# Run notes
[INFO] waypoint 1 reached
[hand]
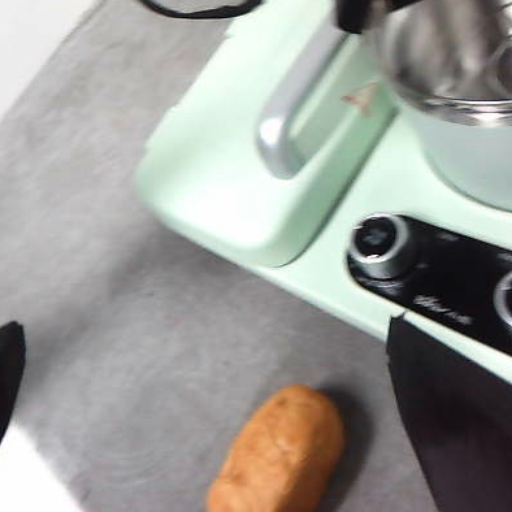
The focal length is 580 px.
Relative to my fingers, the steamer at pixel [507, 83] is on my right.
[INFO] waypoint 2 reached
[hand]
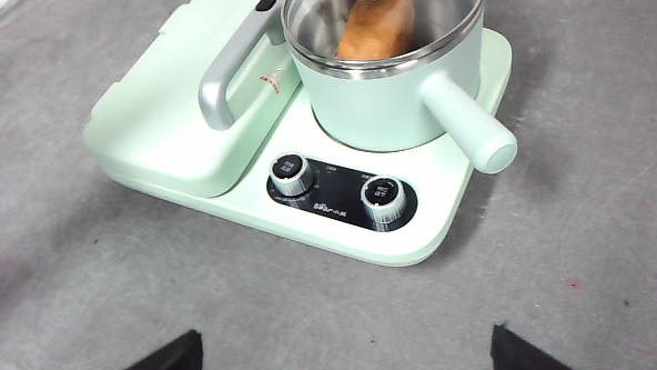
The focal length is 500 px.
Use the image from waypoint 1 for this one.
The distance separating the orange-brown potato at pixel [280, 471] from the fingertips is 23 cm.
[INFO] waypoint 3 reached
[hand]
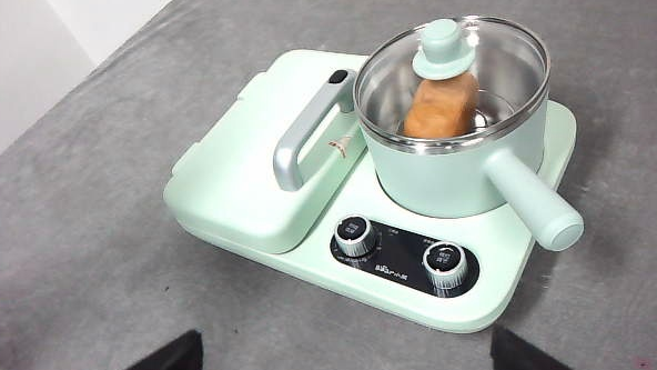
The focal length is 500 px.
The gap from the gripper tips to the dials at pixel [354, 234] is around 30 cm.
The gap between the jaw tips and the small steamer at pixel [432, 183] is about 29 cm.
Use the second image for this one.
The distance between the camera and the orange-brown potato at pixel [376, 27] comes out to 38 cm.
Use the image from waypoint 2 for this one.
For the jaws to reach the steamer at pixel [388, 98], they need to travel 3 cm right, 3 cm up and 27 cm forward.
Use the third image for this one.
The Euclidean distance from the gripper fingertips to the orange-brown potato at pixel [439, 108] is 31 cm.
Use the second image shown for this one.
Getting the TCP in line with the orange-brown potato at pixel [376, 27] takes 2 cm right and 7 cm up.
